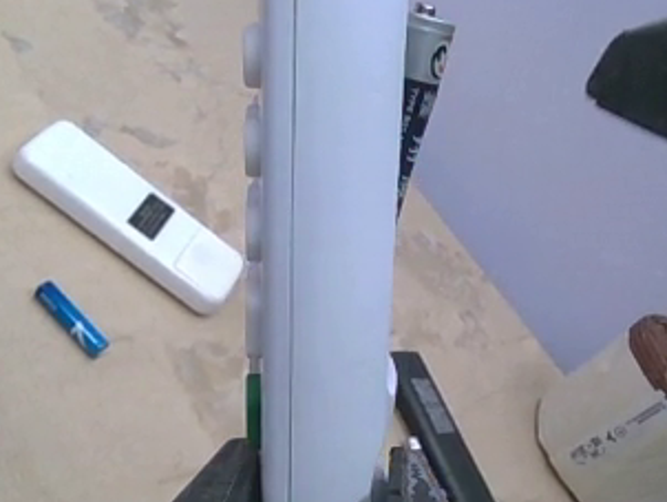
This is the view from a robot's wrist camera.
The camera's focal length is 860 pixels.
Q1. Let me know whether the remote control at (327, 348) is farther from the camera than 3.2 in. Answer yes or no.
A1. Yes.

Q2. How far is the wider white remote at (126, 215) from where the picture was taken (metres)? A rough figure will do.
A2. Its depth is about 0.48 m.

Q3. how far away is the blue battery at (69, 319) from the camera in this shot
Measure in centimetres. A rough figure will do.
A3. Depth: 42 cm.

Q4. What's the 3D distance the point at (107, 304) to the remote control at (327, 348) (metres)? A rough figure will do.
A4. My estimate is 0.36 m.

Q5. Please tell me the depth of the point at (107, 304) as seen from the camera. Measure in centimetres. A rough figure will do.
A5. Depth: 45 cm.

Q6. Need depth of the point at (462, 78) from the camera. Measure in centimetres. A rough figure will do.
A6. Looks like 80 cm.

